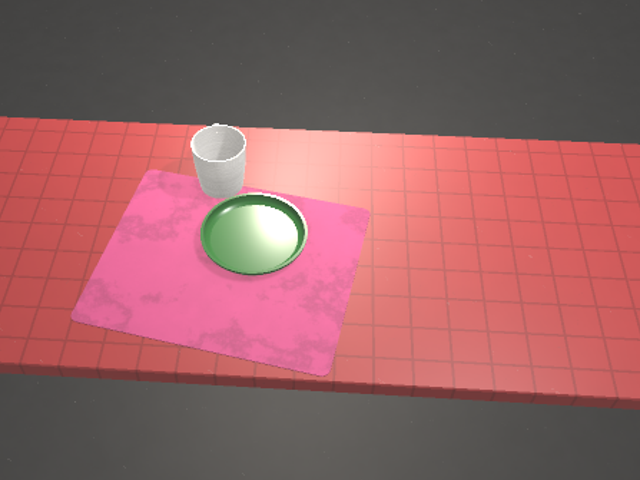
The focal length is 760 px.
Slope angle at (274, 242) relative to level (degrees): 0 degrees
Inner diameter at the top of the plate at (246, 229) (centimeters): 16 cm
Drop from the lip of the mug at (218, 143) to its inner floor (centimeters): 9 cm
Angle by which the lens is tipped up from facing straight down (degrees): 41 degrees
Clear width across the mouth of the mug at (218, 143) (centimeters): 8 cm
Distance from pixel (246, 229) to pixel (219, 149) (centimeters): 16 cm
